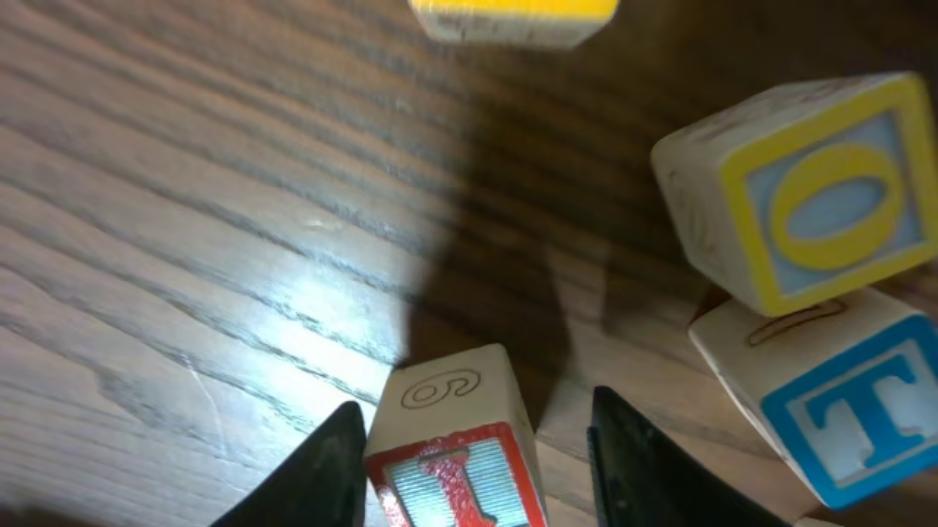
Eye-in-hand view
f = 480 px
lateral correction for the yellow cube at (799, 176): right
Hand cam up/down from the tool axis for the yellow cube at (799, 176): up
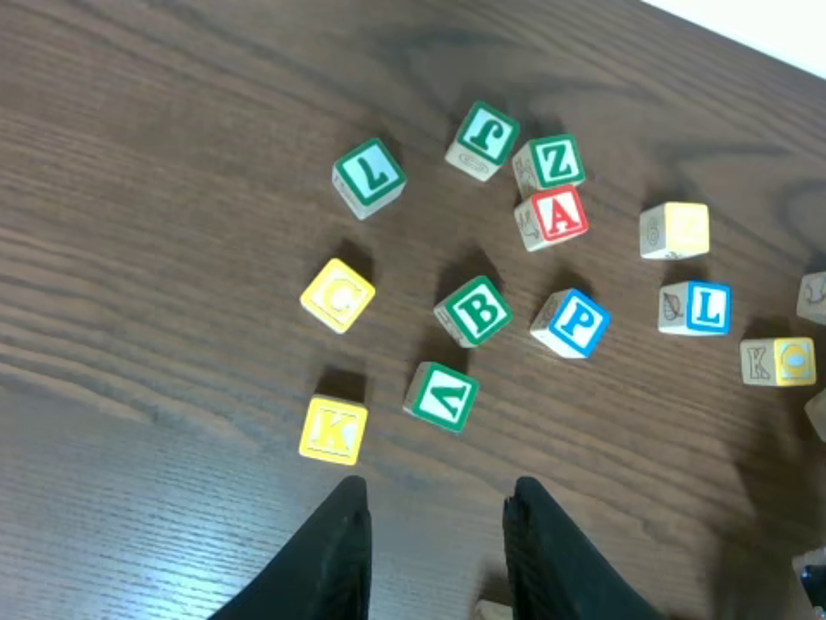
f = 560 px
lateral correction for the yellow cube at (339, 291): left
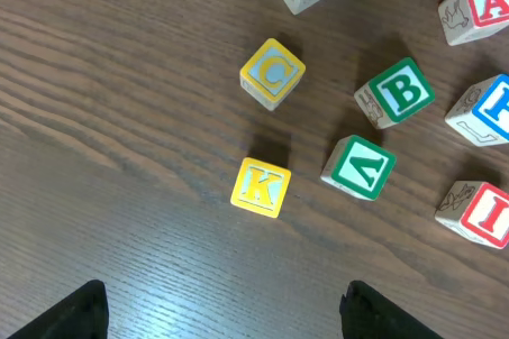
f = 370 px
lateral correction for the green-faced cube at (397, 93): right
